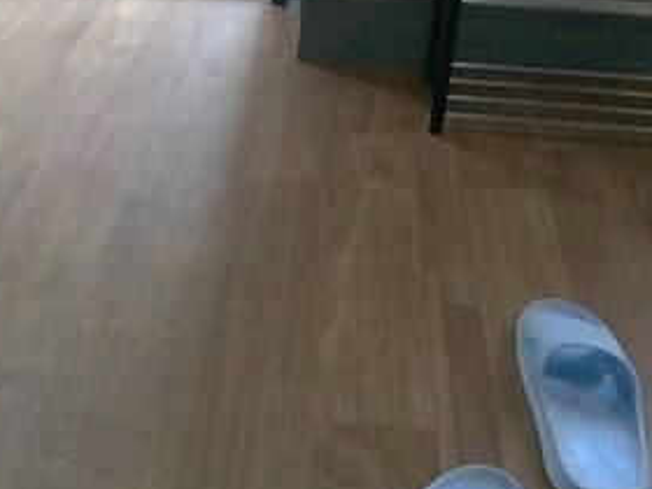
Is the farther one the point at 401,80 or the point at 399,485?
the point at 401,80

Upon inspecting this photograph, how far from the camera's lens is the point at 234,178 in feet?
3.750

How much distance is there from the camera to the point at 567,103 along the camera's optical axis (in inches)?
53.86

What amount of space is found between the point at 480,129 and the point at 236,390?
61.1 cm

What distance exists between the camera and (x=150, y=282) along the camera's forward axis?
3.130 feet

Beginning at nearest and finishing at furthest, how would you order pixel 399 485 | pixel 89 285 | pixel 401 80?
1. pixel 399 485
2. pixel 89 285
3. pixel 401 80

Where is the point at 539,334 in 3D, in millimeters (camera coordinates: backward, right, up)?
(-872, 195, -82)

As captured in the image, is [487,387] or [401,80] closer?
[487,387]

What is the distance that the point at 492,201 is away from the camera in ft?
3.678

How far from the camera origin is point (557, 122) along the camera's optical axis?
1.313m

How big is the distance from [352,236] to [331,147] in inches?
8.32

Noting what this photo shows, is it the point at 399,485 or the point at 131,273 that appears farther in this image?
the point at 131,273

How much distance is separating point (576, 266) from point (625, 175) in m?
0.236

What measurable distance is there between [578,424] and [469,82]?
72.9 centimetres

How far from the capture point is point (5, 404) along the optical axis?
79.8cm

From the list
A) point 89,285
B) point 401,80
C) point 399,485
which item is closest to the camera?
point 399,485

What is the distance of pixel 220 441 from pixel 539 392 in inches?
11.10

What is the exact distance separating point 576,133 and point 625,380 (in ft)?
1.766

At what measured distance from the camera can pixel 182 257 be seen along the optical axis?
0.997 metres

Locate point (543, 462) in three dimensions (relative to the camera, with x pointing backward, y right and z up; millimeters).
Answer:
(-783, 178, -179)

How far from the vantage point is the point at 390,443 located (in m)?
0.788

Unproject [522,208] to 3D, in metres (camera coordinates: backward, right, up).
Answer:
(-1.114, 0.231, 0.043)

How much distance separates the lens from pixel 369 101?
1.345 m
